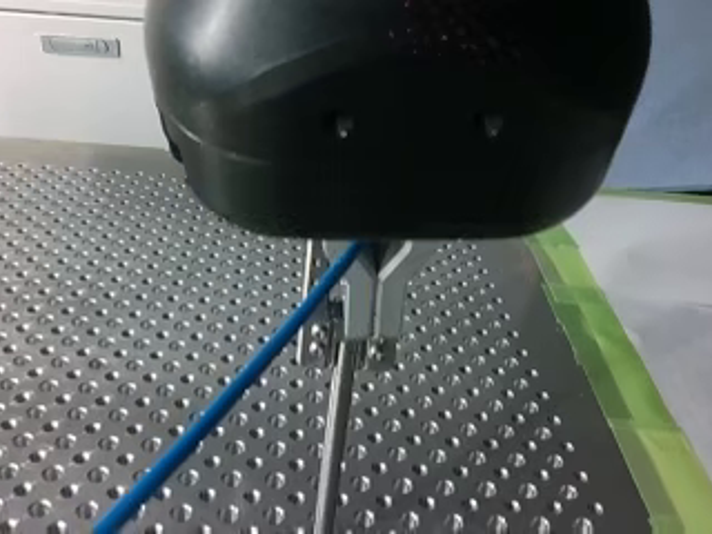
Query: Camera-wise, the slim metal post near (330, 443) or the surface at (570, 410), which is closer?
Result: slim metal post near (330, 443)
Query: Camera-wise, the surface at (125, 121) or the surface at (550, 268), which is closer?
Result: surface at (550, 268)
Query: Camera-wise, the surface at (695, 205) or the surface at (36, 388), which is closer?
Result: surface at (36, 388)
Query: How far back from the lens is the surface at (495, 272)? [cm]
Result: 51.2
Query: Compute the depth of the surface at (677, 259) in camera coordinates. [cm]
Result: 57.3
